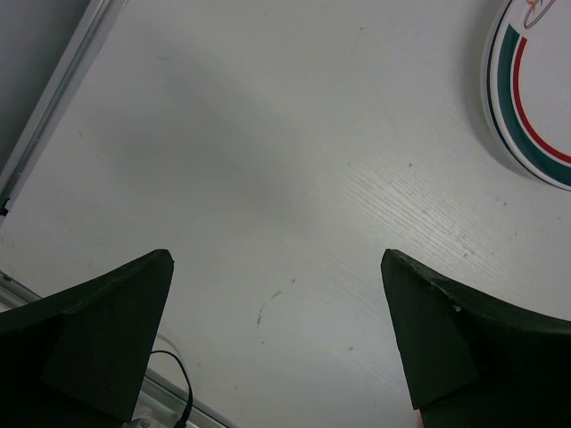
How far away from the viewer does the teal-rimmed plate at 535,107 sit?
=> ~28.7 cm
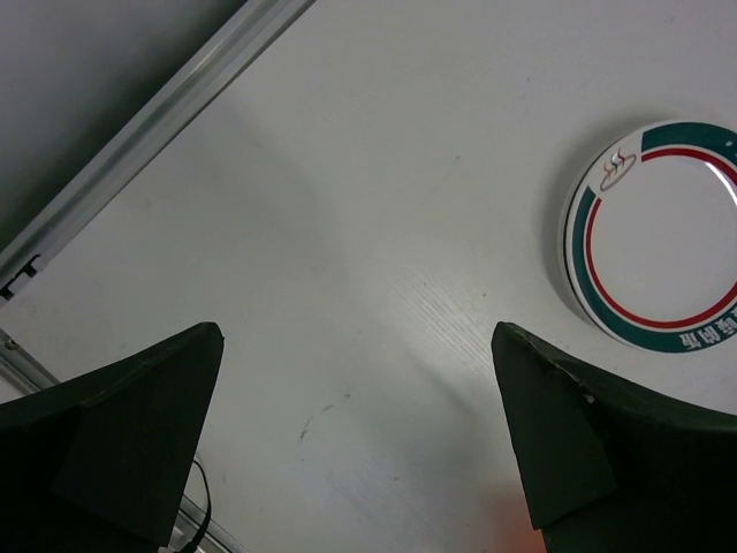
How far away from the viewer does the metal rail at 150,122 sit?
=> ~37.5 cm
